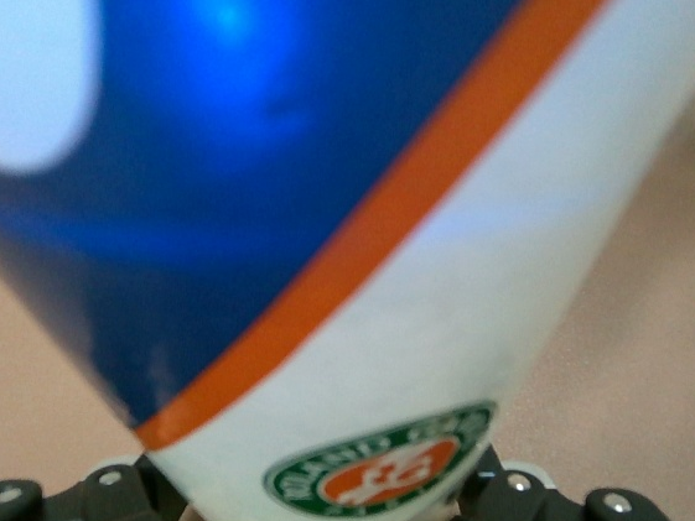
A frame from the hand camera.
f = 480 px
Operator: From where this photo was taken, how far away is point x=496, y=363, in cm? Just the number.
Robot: 7.0
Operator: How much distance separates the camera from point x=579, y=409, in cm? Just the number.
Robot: 18.0
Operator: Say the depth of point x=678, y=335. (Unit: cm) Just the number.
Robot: 20.1
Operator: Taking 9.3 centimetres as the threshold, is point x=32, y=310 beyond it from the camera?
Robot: yes
